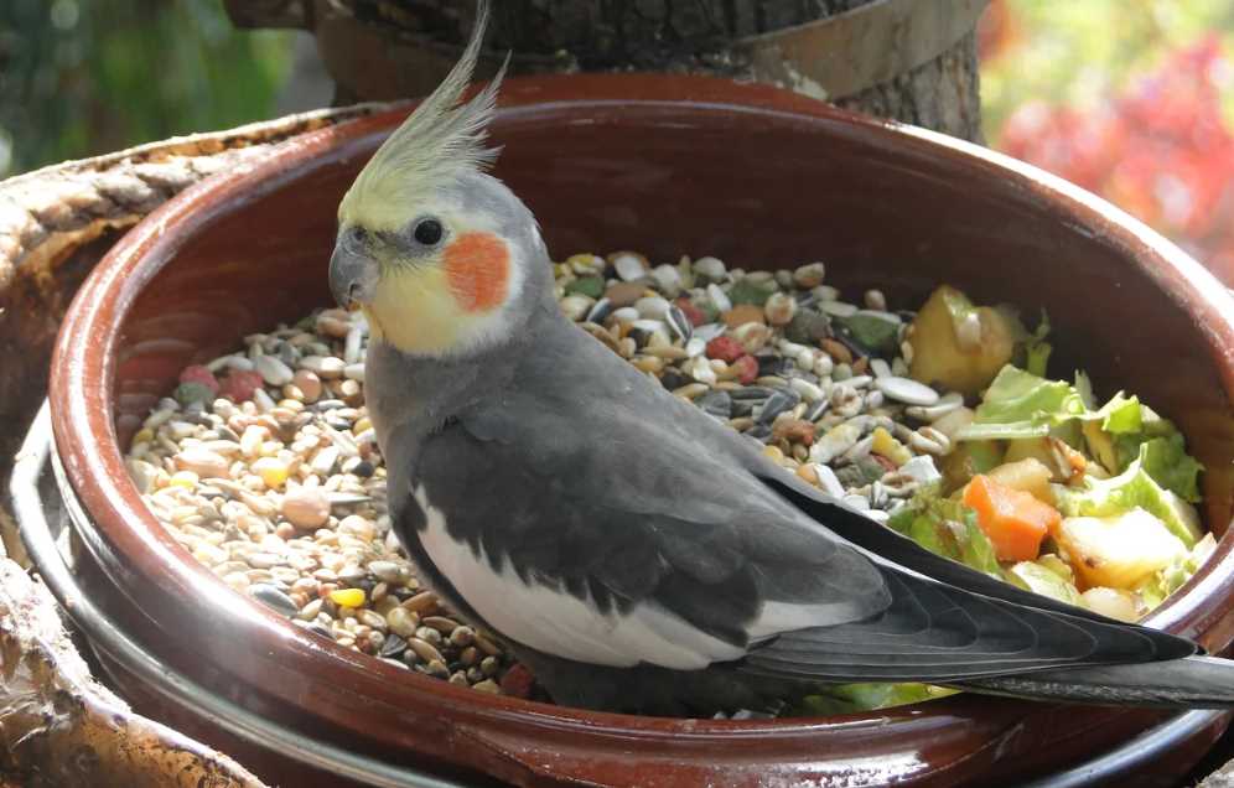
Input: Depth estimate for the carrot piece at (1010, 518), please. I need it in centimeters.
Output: 52.6cm
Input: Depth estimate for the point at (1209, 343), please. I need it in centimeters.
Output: 53.0cm
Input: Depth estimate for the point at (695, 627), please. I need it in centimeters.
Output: 46.4cm
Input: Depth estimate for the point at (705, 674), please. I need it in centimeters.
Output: 47.3cm
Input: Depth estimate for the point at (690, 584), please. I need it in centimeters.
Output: 46.6cm
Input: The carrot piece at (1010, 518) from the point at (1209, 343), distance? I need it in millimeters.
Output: 64mm
